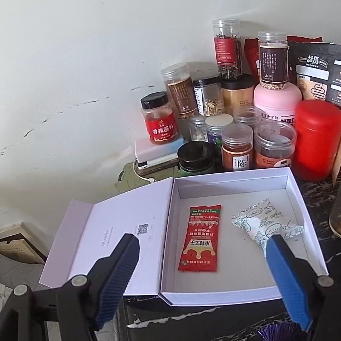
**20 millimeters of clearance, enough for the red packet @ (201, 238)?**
no

